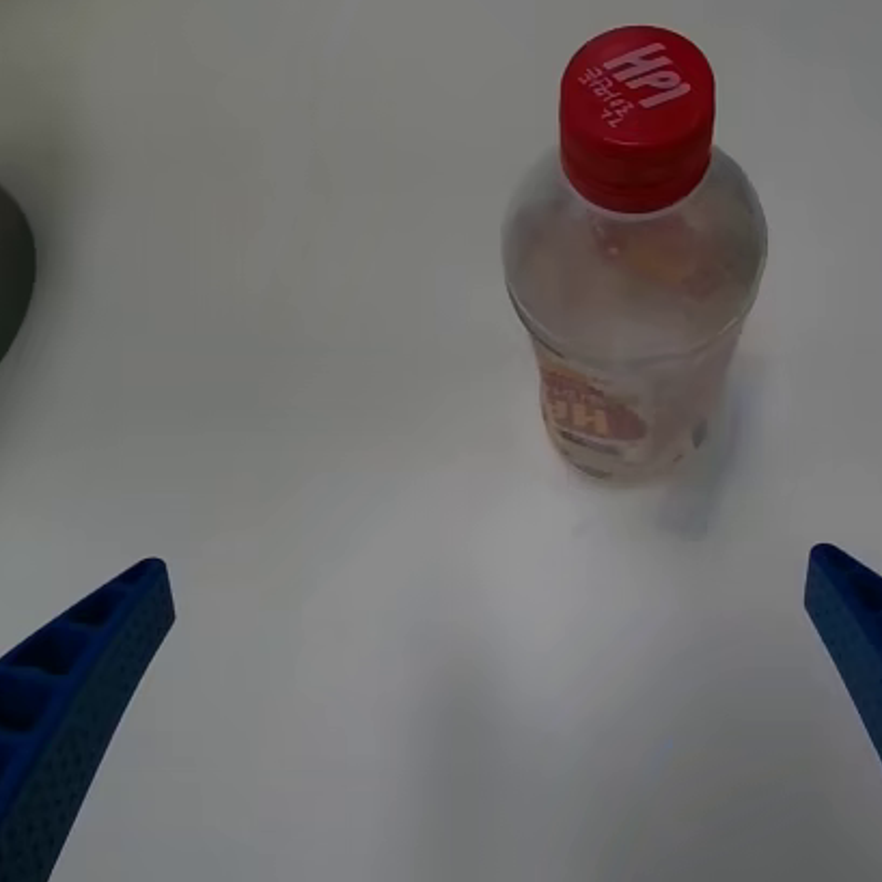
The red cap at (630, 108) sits 159 mm from the camera.
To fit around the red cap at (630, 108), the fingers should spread 29 mm.
